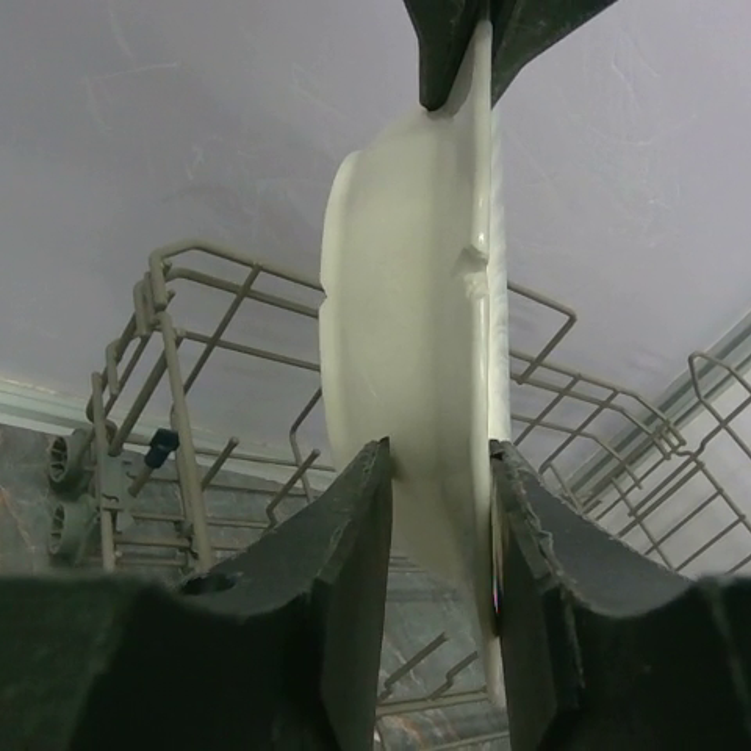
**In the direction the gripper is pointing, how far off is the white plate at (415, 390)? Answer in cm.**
0.7 cm

